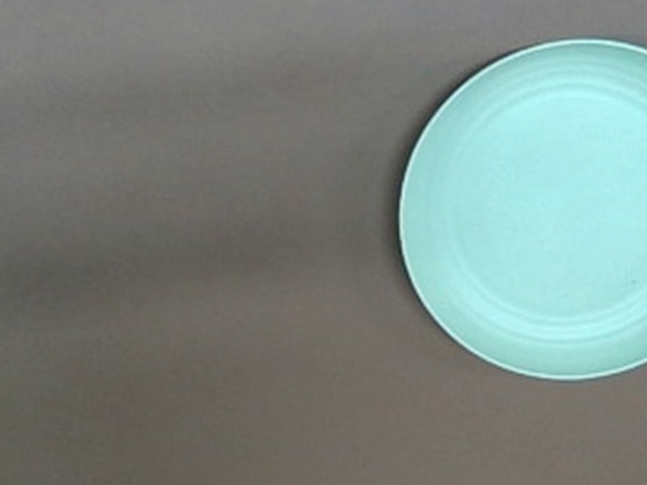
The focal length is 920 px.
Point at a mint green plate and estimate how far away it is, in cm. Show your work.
Position in the image: (576, 196)
Opposite edges: (576, 41), (576, 379)
Size in pixels = 379 - 41 = 338 px
True size: about 22.1 cm
Depth = focal length * true size / size in pixels = 920 * 22.1 / 338 = 60.2 cm
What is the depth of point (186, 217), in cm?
60.8
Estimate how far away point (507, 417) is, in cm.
64.1
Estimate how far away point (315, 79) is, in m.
0.584
